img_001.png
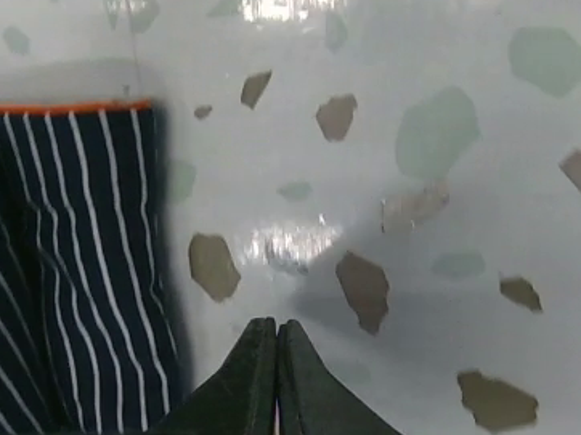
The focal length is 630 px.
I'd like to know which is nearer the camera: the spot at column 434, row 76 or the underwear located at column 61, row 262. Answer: Between the spot at column 434, row 76 and the underwear located at column 61, row 262, the one closer to the camera is the spot at column 434, row 76.
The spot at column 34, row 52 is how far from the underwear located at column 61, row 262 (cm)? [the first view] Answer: The 3D distance between the underwear located at column 61, row 262 and the spot at column 34, row 52 comes to 5.6 centimeters.
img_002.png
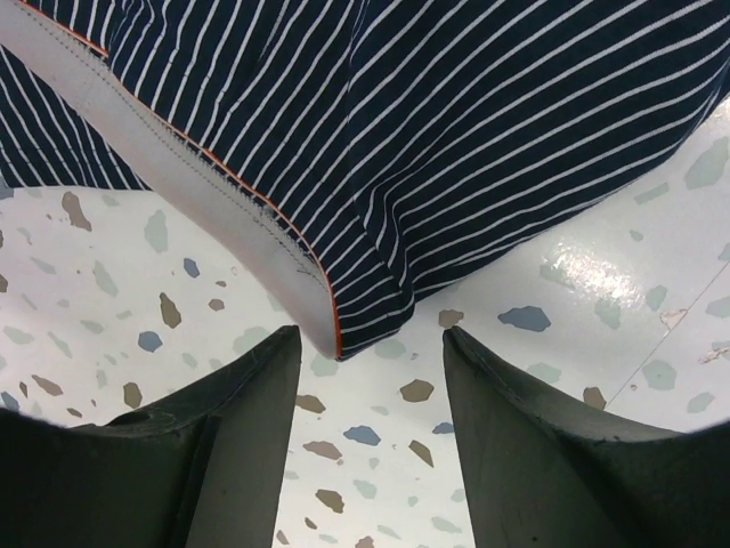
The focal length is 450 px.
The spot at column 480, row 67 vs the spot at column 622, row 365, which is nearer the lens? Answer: In this photo, of the spot at column 480, row 67 and the spot at column 622, row 365, the one closer to the camera is the spot at column 480, row 67.
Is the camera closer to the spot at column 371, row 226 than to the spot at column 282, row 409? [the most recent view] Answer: no
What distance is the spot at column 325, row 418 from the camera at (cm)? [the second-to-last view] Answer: The camera sees the spot at column 325, row 418 at a depth of 8.5 centimeters.
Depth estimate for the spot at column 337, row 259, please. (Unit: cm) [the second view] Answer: Looking through the camera, the spot at column 337, row 259 is about 17.1 centimeters away.
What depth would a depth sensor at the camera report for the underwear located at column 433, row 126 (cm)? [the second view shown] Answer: The range from the camera to the underwear located at column 433, row 126 is 13.9 centimeters.
